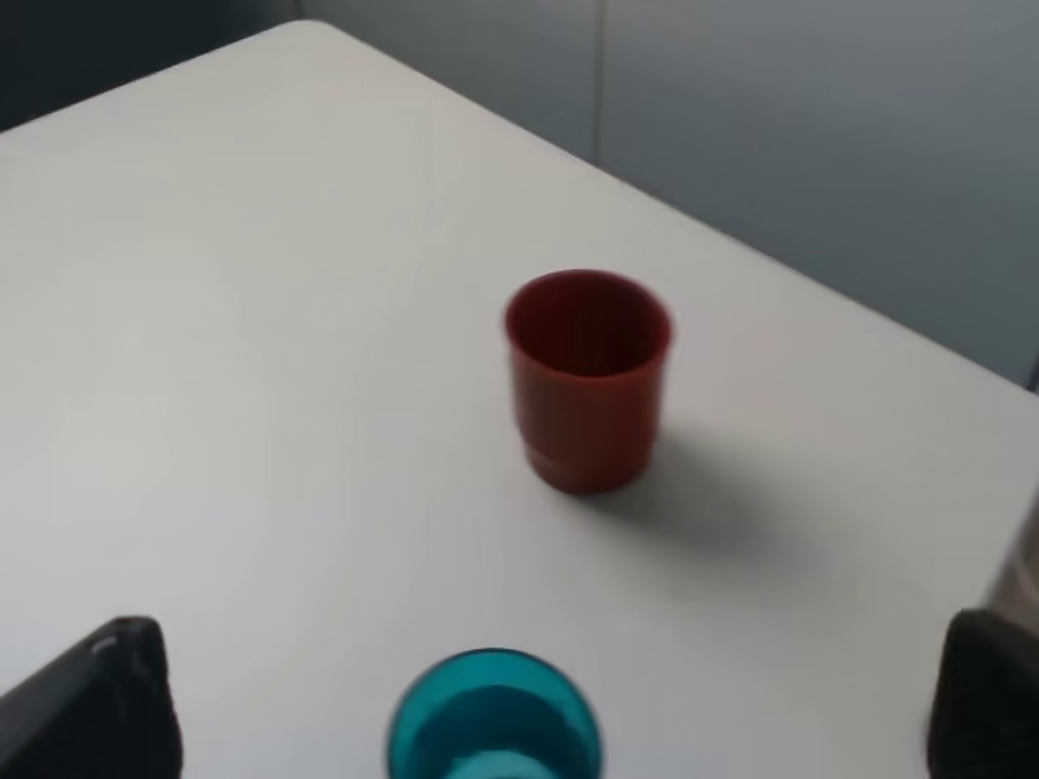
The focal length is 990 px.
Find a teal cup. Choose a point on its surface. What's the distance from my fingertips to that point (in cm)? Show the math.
Where the fingertips would meet: at (543, 639), depth ≈ 12.0 cm
Teal cup: at (492, 729), depth ≈ 36.3 cm
Ahead = object depth − fingertip depth = 36.3 − 12.0 = 24.3 cm
Right of the fingertips ≈ -1.4 cm
Down from the fingertips ≈ 9.3 cm
Distance = √(ahead² + right² + down²) = √(24.3² + (-1.4)² + 9.3²) = 26.1 cm
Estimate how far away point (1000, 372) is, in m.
0.74
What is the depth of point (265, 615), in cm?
45.3
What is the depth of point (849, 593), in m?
0.47
